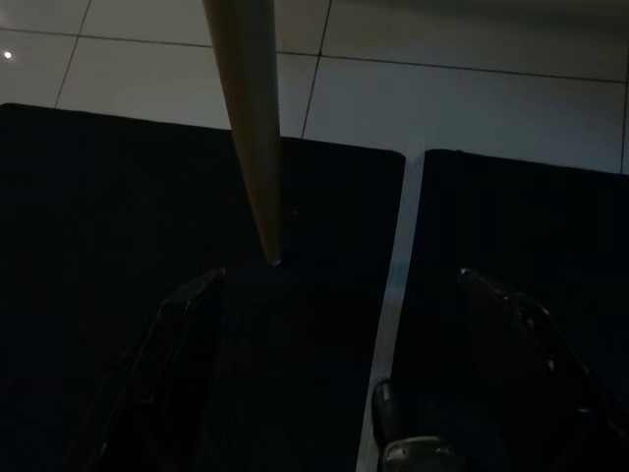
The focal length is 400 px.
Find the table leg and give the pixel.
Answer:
(250, 127)

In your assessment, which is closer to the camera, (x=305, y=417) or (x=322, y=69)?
(x=305, y=417)

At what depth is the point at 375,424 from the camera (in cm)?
59.1

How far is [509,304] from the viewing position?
0.086m

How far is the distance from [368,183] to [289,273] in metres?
0.211

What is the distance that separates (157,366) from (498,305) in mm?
71

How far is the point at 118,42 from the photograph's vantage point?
2.797 ft

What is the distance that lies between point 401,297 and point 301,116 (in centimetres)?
38.5

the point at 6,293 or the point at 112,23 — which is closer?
the point at 6,293

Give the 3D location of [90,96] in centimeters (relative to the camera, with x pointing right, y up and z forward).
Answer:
(-47.5, 28.5, 81.7)

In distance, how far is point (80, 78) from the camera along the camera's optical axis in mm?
832

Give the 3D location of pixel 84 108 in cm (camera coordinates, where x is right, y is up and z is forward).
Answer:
(-48.5, 25.8, 80.9)

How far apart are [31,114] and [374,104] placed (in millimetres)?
698

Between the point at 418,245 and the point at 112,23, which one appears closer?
the point at 418,245

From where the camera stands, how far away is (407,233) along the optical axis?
0.684 m

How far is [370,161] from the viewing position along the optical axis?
72.4 cm

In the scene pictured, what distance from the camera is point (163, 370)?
0.068 m

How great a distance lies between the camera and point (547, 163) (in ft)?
2.321
